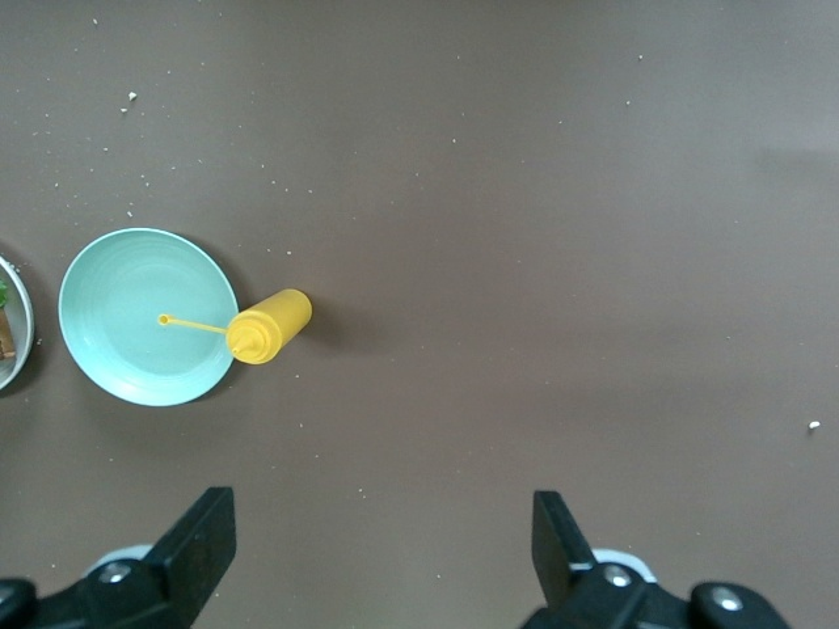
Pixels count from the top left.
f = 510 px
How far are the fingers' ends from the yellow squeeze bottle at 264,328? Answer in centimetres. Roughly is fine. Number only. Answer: 30
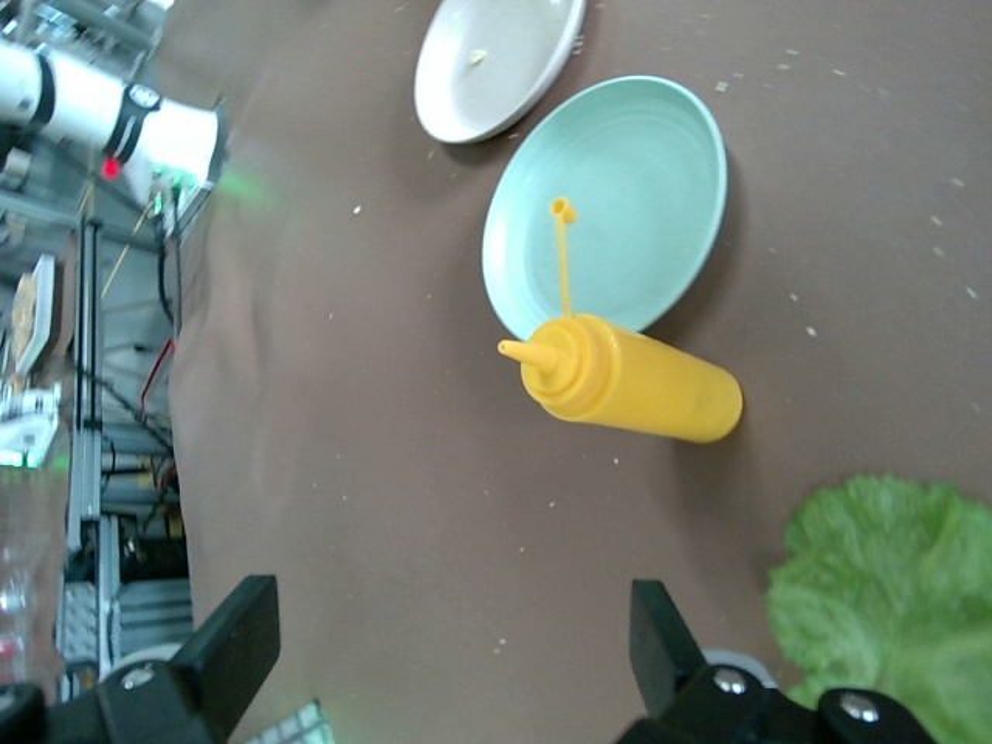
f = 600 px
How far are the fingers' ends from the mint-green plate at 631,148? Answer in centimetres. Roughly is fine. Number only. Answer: 36
